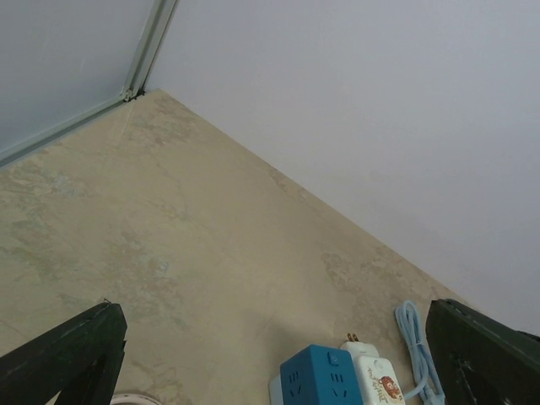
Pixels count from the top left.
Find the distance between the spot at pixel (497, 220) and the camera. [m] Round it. 0.69 metres, roughly.
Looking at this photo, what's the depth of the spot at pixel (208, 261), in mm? Close to 456 millimetres.
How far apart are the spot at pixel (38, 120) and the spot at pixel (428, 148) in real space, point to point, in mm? I get 659 millimetres.
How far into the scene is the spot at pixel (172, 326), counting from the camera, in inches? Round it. That's 14 inches.
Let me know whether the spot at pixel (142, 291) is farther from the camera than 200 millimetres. yes
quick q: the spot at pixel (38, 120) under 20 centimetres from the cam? no
